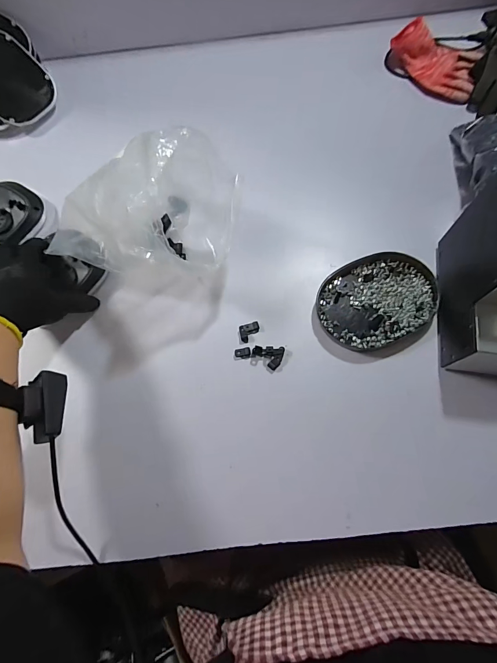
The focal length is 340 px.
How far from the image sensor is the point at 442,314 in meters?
0.43

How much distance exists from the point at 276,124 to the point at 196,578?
2.889ft

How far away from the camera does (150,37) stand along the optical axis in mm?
686

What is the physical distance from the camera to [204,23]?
687 mm

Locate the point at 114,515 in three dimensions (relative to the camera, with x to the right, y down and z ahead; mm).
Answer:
(-153, 211, 393)

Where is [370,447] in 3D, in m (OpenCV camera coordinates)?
(0.148, 0.140, 0.415)

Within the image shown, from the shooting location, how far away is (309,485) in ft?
1.32

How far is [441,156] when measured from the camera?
1.817 ft

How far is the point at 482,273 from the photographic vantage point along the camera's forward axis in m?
0.36

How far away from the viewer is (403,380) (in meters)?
0.43

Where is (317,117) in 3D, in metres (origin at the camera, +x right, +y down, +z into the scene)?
(0.146, -0.450, 0.721)

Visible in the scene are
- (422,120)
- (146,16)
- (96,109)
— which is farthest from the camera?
(96,109)

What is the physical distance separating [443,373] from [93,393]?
0.44m

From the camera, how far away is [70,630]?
2.093 feet

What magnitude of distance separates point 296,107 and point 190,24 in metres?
0.26

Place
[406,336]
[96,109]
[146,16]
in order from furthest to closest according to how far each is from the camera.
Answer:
[96,109] > [146,16] > [406,336]

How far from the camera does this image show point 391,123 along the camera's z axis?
62.4 cm

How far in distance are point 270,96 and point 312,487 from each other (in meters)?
0.78

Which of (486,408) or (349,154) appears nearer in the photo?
(486,408)

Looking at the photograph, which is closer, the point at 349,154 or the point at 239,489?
the point at 239,489

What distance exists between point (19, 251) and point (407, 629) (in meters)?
0.54

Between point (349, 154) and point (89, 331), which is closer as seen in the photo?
point (89, 331)

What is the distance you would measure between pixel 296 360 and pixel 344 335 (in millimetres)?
71
